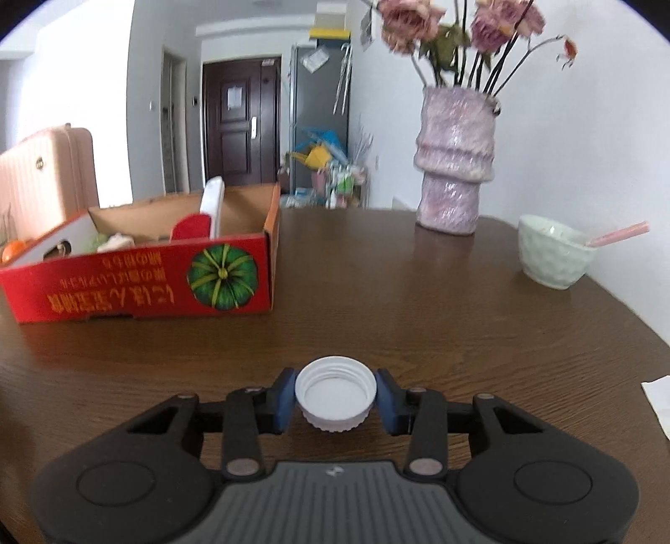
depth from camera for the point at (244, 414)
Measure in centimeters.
Around 7.9cm

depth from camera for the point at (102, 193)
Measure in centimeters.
Around 215.0cm

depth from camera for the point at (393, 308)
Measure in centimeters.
Around 27.5cm

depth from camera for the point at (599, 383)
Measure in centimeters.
Around 18.2cm

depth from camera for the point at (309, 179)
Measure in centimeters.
Around 278.9cm

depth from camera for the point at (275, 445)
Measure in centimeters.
Around 15.2cm

